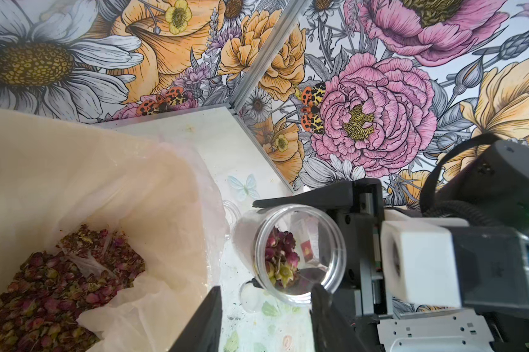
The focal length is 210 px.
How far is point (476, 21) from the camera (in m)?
0.459
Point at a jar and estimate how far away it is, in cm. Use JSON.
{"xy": [320, 248], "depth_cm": 14.2}
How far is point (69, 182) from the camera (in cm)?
23.5
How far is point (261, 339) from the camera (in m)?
0.456
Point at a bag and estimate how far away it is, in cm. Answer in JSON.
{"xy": [63, 174], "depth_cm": 22.3}
